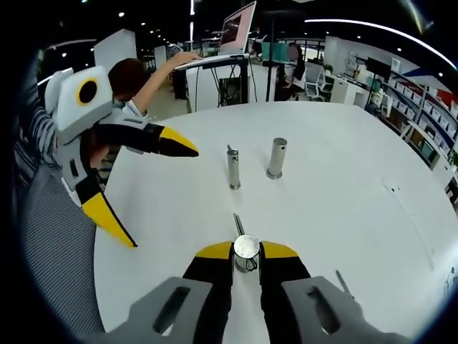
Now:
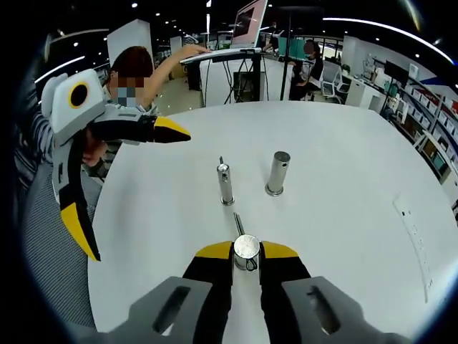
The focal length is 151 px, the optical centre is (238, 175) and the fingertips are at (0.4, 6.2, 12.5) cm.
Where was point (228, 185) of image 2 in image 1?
[236, 168]
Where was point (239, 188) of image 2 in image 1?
[243, 177]
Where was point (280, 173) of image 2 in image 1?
[279, 156]
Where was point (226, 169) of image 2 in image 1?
[236, 153]
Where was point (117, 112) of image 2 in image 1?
[123, 116]
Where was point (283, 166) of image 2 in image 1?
[281, 149]
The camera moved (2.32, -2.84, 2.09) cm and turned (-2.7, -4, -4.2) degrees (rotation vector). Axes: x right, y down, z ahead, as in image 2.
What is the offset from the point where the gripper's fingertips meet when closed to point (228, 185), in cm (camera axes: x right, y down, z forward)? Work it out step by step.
Same point in image 1: (236, 168)
Lens distortion: small
Corrected for the turn = (236, 168) rotated by (2.7, 4, 4.2) degrees = (247, 161)
Disparity in y = 161 - 185 = -24 px
Pixels from centre = 161 - 175 = -14 px
Depth = (focal length * move down - pixels from centre * move ahead) / disparity = (151 * (-2.84) - (-14) * 2.09) / (-24) = (-428.84 - (-29.26)) / (-24) = -399.58 / (-24) = 16.6 cm
Right of the camera = (x - centre x) * depth / focal length = (228 - 238) * 16.6 / 151 = -1.1 cm
Down from the camera = (y - centre y) * depth / focal length = (185 - 175) * 16.6 / 151 = 1.1 cm
Offset = (right, down, depth) - fingertips = (-1.1, 1.1, 16.6) - (0.4, 6.2, 12.5) = (-1.5, -5.1, 4.1) cm
Between the fingers? no
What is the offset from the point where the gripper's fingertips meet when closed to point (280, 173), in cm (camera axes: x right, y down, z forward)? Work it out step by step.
Same point in image 1: (279, 156)
Lens distortion: small
Corrected for the turn = (279, 156) rotated by (2.7, 4, 4.2) degrees = (292, 152)
Disparity in y = 152 - 173 = -21 px
Pixels from centre = 152 - 175 = -23 px
Depth = (focal length * move down - pixels from centre * move ahead) / disparity = (151 * (-2.84) - (-23) * 2.09) / (-21) = (-428.84 - (-48.07)) / (-21) = -380.77 / (-21) = 18.1 cm
Right of the camera = (x - centre x) * depth / focal length = (280 - 238) * 18.1 / 151 = 5.0 cm
Down from the camera = (y - centre y) * depth / focal length = (173 - 175) * 18.1 / 151 = -0.2 cm
Offset = (right, down, depth) - fingertips = (5.0, -0.2, 18.1) - (0.4, 6.2, 12.5) = (4.6, -6.4, 5.6) cm
Between the fingers? no
